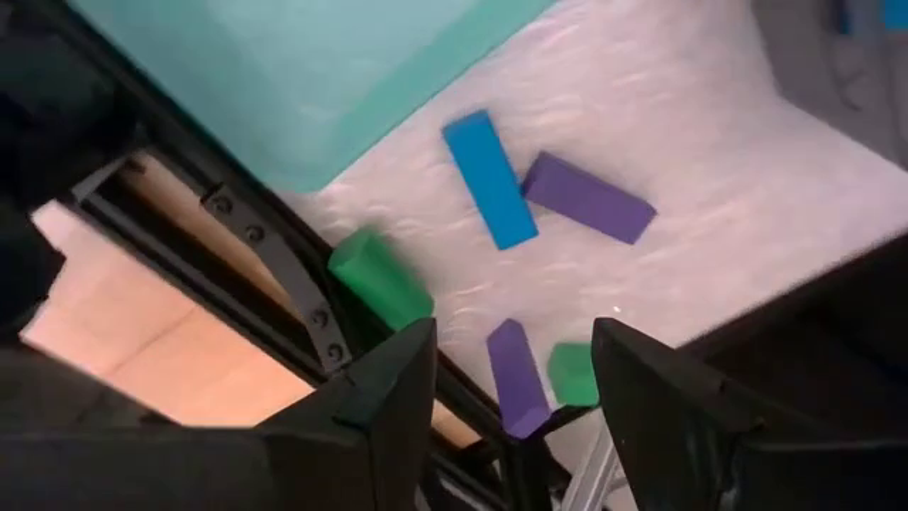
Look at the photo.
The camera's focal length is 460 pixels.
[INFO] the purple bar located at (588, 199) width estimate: 1.0 in
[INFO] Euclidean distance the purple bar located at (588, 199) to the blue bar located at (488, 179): 2.3 in
